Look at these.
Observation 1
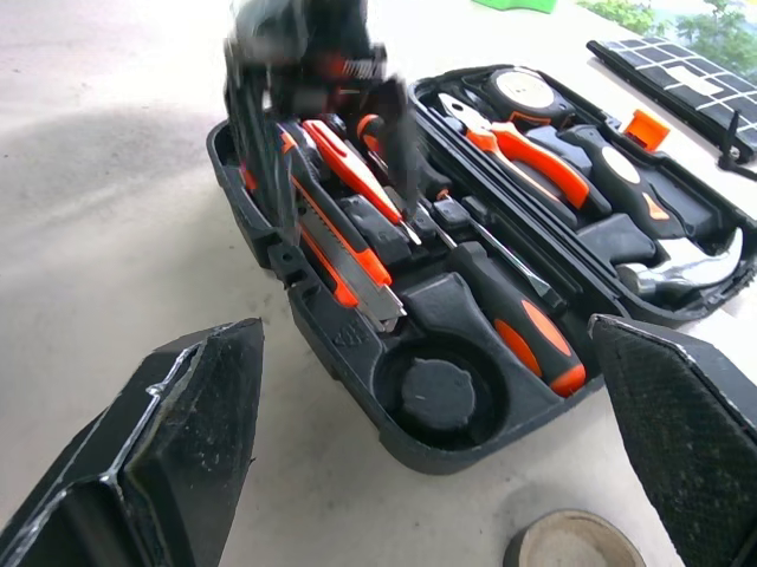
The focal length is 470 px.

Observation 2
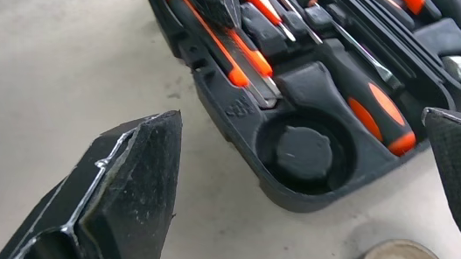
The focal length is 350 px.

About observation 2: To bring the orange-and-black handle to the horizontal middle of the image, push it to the left.
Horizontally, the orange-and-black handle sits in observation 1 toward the right.
